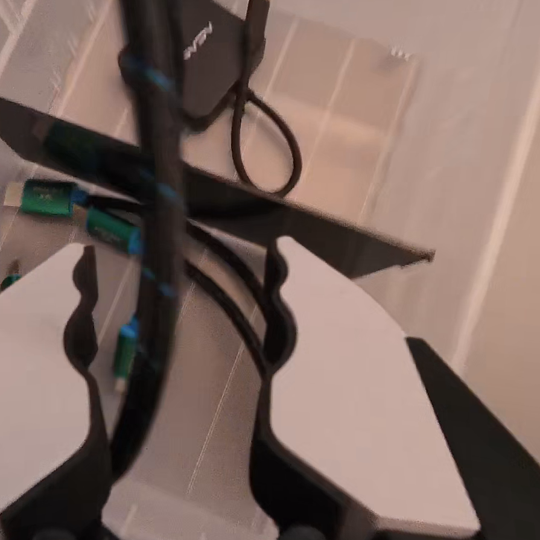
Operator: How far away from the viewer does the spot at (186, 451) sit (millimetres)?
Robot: Roughly 235 millimetres.
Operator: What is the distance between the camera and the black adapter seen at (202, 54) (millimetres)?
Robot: Roughly 254 millimetres.
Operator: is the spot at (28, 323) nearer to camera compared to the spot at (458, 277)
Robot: Yes.
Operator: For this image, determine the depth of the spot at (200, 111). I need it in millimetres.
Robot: Roughly 249 millimetres.
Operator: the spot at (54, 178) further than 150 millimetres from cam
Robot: Yes.
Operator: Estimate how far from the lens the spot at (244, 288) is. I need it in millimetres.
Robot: Roughly 253 millimetres.
